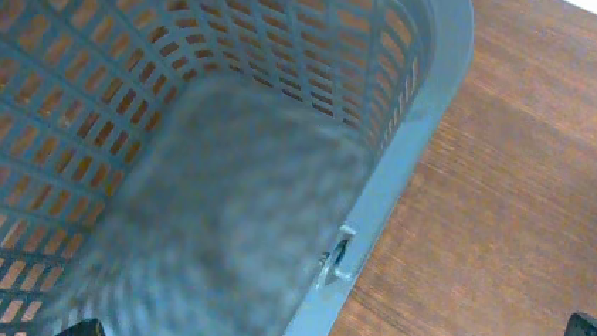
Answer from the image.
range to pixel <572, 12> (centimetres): 50.7
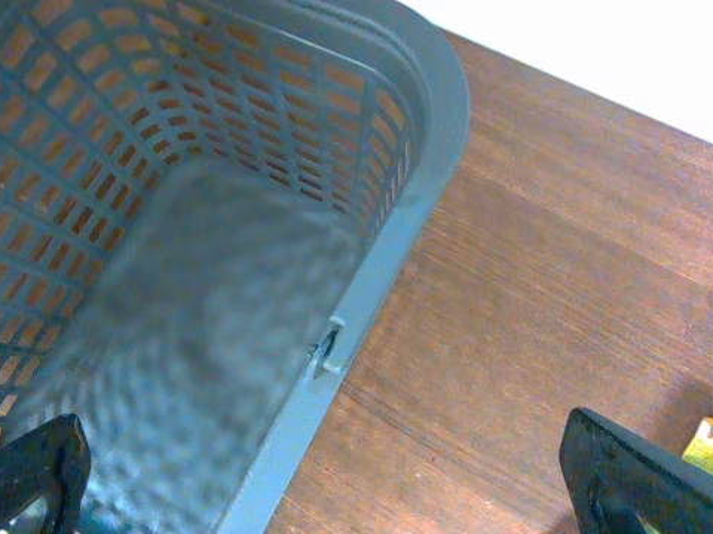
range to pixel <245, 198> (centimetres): 48.9
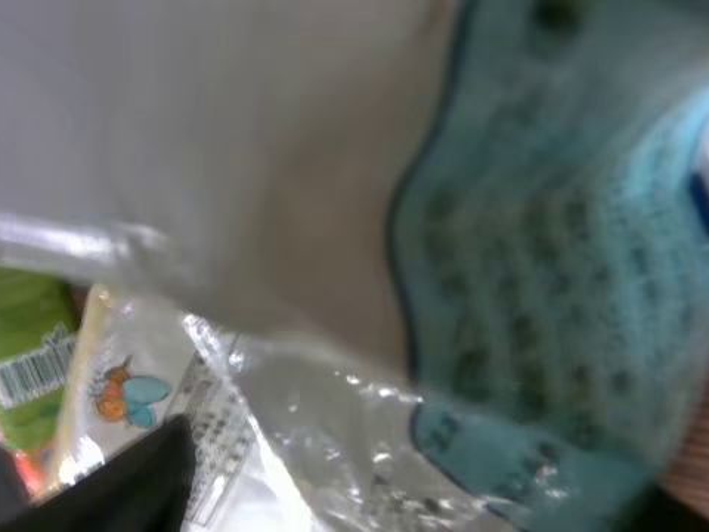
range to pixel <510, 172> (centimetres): 8.0
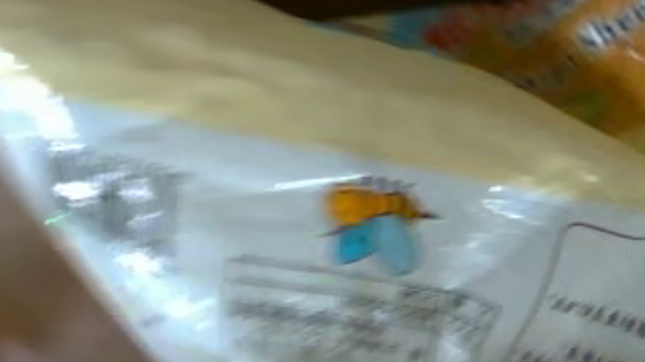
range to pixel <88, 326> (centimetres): 23.6
